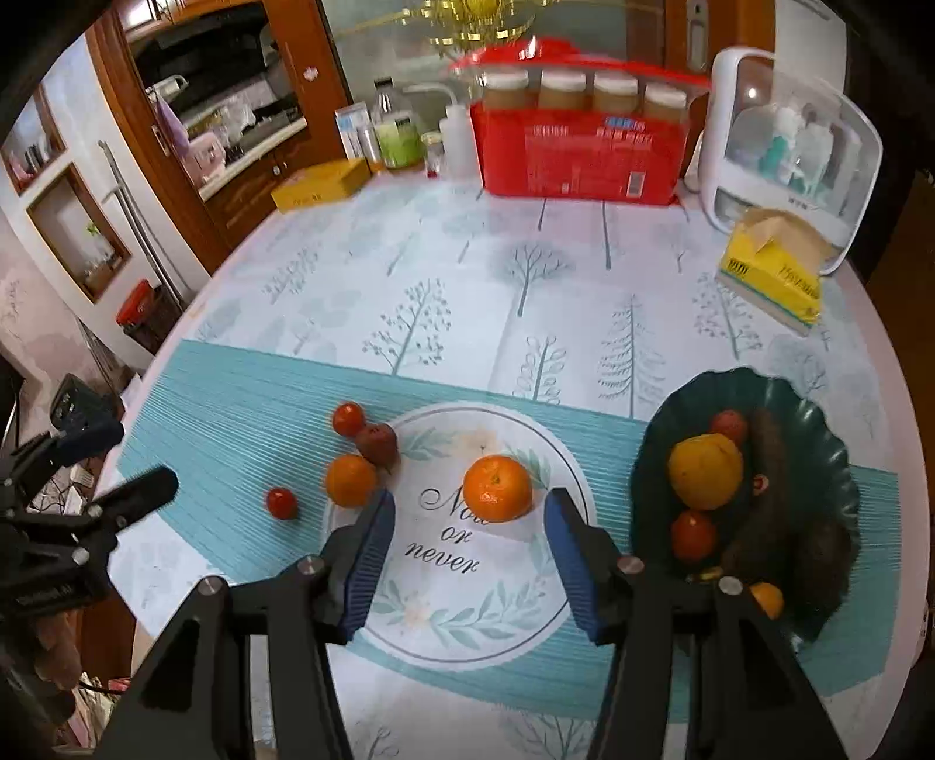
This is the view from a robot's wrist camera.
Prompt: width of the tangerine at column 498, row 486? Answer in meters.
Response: 0.044

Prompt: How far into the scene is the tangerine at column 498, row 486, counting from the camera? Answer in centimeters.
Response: 21.6

